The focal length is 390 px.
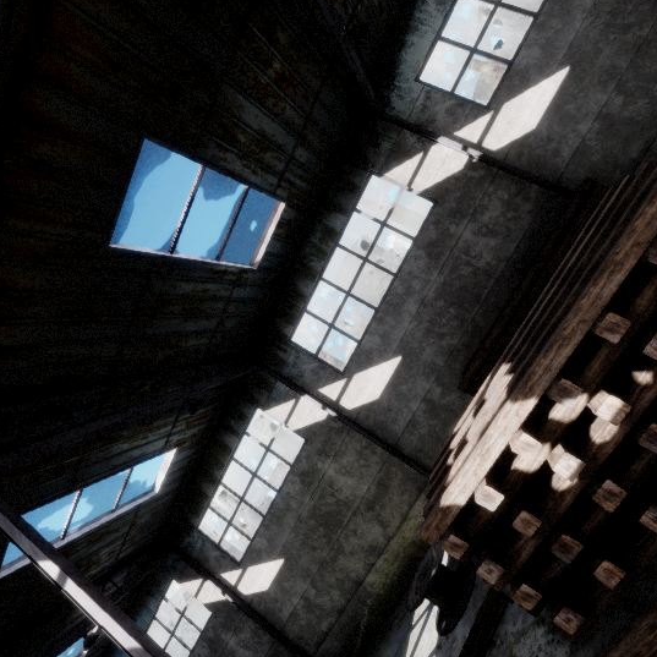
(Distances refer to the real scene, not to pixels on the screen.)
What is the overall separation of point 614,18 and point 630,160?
124 inches

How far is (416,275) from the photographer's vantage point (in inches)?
423

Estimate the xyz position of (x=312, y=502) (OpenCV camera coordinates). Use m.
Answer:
(-0.50, 5.53, 12.52)

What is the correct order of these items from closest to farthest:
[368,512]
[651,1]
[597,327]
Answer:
[597,327] → [651,1] → [368,512]

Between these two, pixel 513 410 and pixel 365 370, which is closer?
pixel 513 410

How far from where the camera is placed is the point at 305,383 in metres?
12.2

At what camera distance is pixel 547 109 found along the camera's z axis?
30.7ft

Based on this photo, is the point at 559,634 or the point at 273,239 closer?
the point at 559,634

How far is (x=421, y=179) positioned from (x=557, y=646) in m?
9.69

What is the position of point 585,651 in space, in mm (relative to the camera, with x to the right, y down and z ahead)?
(2867, 3599, 4400)

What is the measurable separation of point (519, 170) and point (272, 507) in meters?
12.2

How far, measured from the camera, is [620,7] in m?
8.72

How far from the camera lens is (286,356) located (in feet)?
40.3

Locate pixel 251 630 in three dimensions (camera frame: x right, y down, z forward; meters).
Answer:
(-2.71, 10.64, 13.84)

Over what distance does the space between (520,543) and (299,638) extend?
39.5 feet

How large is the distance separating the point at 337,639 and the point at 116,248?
13523mm

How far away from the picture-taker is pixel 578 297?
4346mm

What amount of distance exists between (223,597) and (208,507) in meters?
3.34

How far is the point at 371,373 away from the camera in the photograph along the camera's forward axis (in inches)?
451

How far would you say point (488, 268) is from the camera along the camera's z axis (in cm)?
1014

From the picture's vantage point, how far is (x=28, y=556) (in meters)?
4.73

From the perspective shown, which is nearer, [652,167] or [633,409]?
[633,409]

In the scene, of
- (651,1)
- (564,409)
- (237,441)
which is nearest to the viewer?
(564,409)
